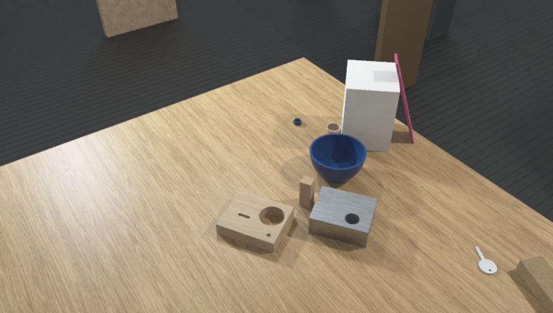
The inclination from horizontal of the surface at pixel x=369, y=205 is 0 degrees.
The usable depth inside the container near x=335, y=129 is 14 millimeters.
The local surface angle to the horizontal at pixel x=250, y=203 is 0 degrees.
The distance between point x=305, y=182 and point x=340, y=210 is 77 millimeters.
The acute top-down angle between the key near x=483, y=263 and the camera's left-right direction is 66 degrees.
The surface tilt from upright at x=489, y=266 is 89 degrees.
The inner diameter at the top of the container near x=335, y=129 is 27 millimeters.
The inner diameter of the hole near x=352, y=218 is 25 millimeters.
